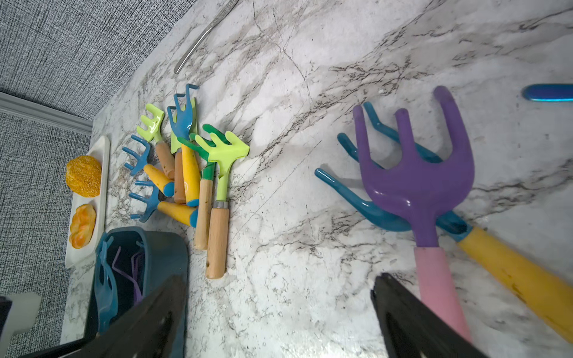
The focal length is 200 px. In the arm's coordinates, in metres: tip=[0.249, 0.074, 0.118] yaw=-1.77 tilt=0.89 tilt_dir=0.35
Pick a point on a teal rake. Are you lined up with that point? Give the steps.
Teal rake: pixel (372, 214)
Going straight down, the gripper lands at: (344, 261)
Gap right in the picture ≈ 0.029 m
Gap up in the picture ≈ 0.039 m
Picture right, in the arm's axes = (cos(yaw), sin(yaw)) = (cos(-1.77), sin(-1.77)) = (-0.198, -0.980)
Picture up, in the arm's axes = (-sin(yaw), cos(yaw)) = (0.980, -0.198)
Move = gap right · picture right + gap up · picture up = 0.029 · (-0.198, -0.980) + 0.039 · (0.980, -0.198) = (0.032, -0.036) m
New position = tip + move = (0.249, 0.074) + (0.032, -0.036) = (0.281, 0.038) m
Distance to move = √(0.032² + (-0.036)²) = 0.048 m
Lined up (within 0.02 m)? 0.048 ≥ 0.02, so no
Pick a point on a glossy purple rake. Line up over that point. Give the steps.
Glossy purple rake: pixel (415, 185)
Going straight down, the gripper lands at: (344, 261)
Gap right in the picture ≈ 0.062 m
Gap up in the picture ≈ 0.055 m
Picture right, in the arm's axes = (cos(yaw), sin(yaw)) = (cos(-1.77), sin(-1.77)) = (-0.198, -0.980)
Picture up, in the arm's axes = (-sin(yaw), cos(yaw)) = (0.980, -0.198)
Move = gap right · picture right + gap up · picture up = 0.062 · (-0.198, -0.980) + 0.055 · (0.980, -0.198) = (0.042, -0.072) m
New position = tip + move = (0.249, 0.074) + (0.042, -0.072) = (0.291, 0.002) m
Distance to move = √(0.042² + (-0.072)²) = 0.083 m
Already lined up (within 0.02 m)? 0.083 ≥ 0.02, so no
